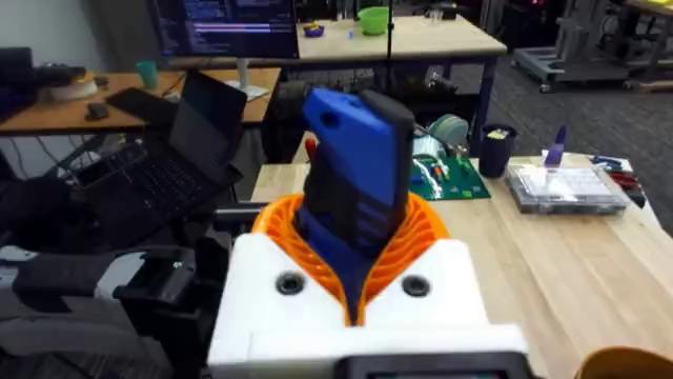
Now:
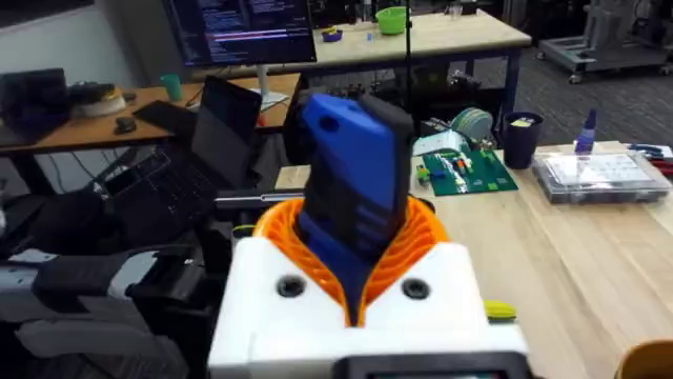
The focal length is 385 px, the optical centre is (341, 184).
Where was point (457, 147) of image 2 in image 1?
[435, 154]
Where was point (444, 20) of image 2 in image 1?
[424, 23]
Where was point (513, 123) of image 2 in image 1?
[490, 135]
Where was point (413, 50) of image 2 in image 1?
[394, 51]
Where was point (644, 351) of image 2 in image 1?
[603, 355]
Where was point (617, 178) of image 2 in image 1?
[582, 191]
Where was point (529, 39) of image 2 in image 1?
[504, 48]
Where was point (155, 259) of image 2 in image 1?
[142, 261]
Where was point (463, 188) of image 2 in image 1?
[439, 195]
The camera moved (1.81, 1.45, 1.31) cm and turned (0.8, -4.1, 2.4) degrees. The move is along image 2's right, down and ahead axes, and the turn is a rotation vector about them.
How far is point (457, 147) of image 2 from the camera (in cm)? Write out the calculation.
Same point in image 1: (435, 154)
Lens distortion: small
Without the rotation = (435, 154) rotated by (-0.8, 4.1, -2.4) degrees = (463, 154)
Shift in y = 154 - 147 = 7 px, too small to triangulate
Estimated depth ≈ 97.0 cm
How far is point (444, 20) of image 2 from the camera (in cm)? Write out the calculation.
Same point in image 1: (424, 23)
Lens distortion: small
Without the rotation = (424, 23) rotated by (-0.8, 4.1, -2.4) degrees = (446, 23)
Shift in y = 23 - 20 = 3 px, too small to triangulate
Estimated depth ≈ 267.4 cm
